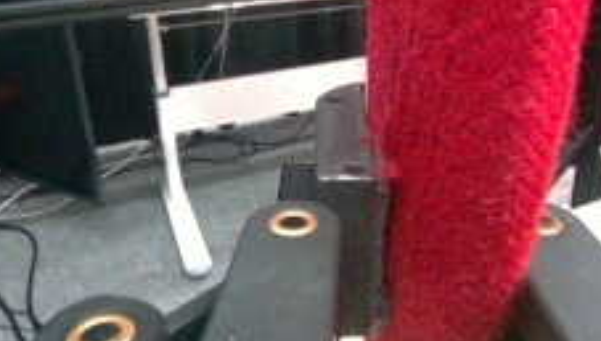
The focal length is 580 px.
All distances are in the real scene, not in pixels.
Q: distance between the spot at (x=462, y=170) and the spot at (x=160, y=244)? Approx. 1.69 metres.
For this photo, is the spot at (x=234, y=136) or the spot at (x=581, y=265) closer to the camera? The spot at (x=581, y=265).
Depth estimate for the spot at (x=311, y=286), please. Approx. 0.06 metres.
